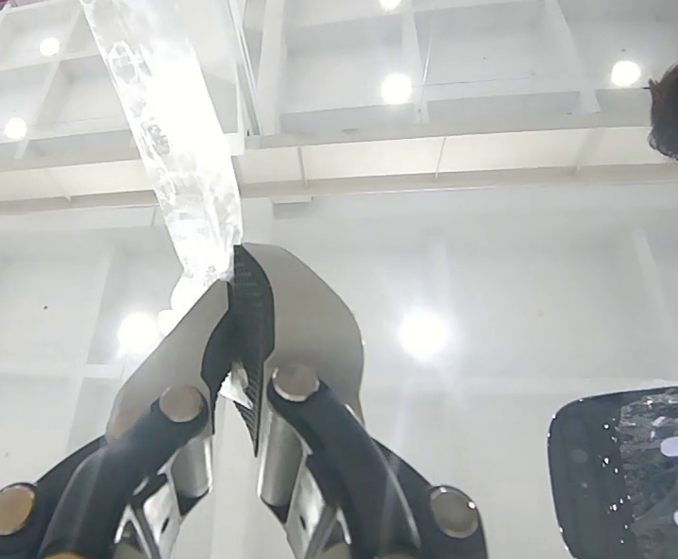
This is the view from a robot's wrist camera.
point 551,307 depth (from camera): 3.51 m.
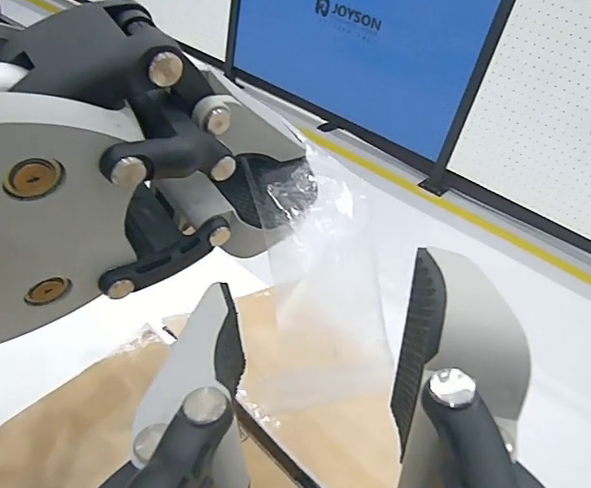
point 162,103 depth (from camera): 0.13 m.
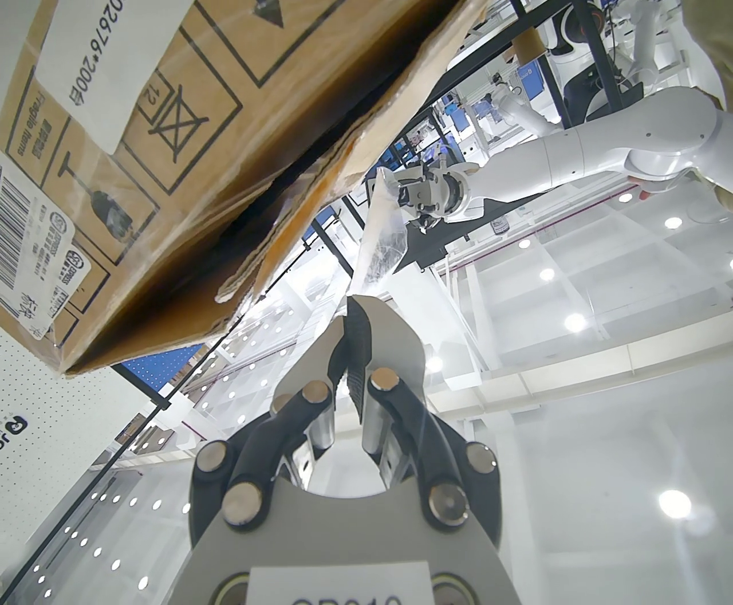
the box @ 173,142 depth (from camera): 0.07 m.
